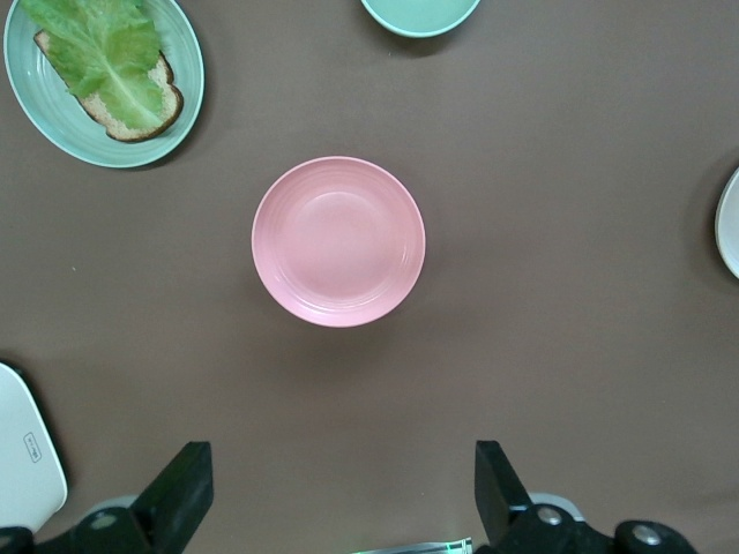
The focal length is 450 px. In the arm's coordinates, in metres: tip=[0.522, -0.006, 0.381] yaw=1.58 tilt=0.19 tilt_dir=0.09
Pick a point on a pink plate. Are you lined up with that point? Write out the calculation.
Pink plate: at (337, 233)
Where the gripper would land: (358, 246)
Error right in the image: about -0.025 m
Error up in the image: about 0.015 m
Image right, in the arm's axes = (cos(yaw), sin(yaw)) = (cos(1.58), sin(1.58)) = (-0.009, 1.000)
Image up, in the arm's axes = (-sin(yaw), cos(yaw)) = (-1.000, -0.009)
Move = error right * image right + error up * image up = -0.025 * (-0.009, 1.000) + 0.015 * (-1.000, -0.009) = (-0.015, -0.025) m
Target = tip + move = (0.522, -0.006) + (-0.015, -0.025) = (0.507, -0.031) m
Distance to move = sqrt((-0.015)^2 + (-0.025)^2) = 0.029 m
Lined up (within 0.02 m)? 0.029 >= 0.02, so no
